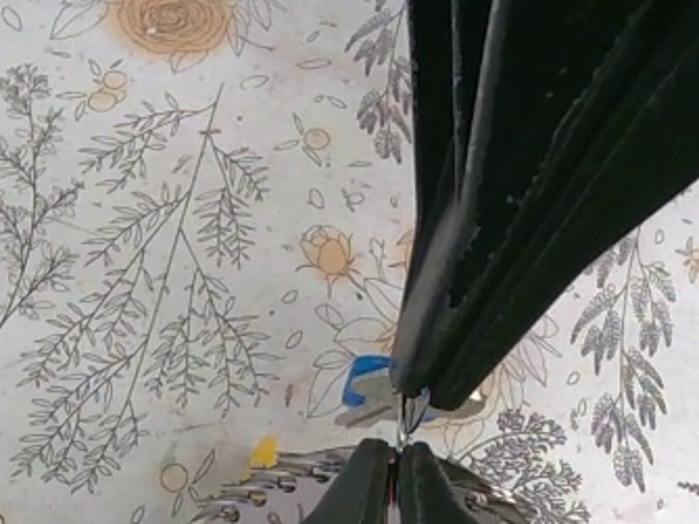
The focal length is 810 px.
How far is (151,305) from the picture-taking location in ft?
0.865

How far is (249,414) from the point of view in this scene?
249mm

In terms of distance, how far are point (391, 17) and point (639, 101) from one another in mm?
257

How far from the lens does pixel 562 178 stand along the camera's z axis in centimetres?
10.0

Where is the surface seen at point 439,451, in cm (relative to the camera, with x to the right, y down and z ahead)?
(2.8, 5.9, 24.8)

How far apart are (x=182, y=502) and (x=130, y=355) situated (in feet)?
0.161

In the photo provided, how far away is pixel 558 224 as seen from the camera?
103 millimetres

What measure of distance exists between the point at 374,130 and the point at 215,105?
5.8 cm

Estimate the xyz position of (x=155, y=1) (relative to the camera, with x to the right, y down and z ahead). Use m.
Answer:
(-0.073, -0.098, 0.326)

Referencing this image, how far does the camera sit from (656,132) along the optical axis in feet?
0.300

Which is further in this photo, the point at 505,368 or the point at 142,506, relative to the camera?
the point at 505,368

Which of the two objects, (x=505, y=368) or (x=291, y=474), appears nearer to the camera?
(x=291, y=474)

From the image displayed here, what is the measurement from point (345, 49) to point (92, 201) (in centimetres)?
11.3

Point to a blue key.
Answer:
(366,389)

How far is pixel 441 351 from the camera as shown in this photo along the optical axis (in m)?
0.125

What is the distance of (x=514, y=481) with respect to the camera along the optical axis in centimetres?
24.5

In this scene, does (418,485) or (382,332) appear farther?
(382,332)

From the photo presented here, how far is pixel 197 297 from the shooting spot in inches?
10.49
